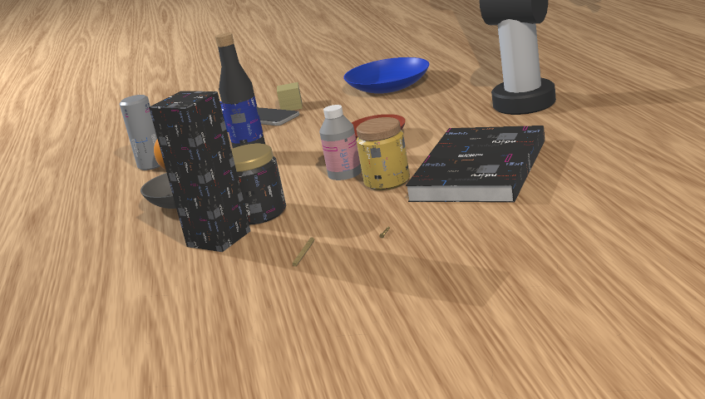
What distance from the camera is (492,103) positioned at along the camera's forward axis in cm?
169.7

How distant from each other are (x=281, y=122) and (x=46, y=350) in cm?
79.1

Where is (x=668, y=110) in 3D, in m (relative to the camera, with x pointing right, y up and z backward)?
(0.532, 0.151, -1.512)

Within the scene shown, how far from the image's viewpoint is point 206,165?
125.3 centimetres

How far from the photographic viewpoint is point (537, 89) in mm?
1618

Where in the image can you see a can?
[140,130]

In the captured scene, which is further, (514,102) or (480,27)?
(480,27)

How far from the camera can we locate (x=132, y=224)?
1453 mm

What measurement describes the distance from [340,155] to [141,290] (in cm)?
40.3

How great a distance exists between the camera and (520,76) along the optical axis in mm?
1606

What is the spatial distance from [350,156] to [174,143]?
323 millimetres

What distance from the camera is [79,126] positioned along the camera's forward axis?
6.682 ft

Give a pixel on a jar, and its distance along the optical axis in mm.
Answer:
(382, 154), 1373 mm

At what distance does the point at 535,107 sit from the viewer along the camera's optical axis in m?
1.604

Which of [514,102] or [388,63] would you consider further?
[388,63]

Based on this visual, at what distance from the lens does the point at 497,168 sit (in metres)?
1.338

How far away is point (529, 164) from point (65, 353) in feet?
2.363

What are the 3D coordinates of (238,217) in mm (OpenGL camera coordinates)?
(-168, -26, -1319)

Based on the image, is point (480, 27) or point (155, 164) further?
point (480, 27)
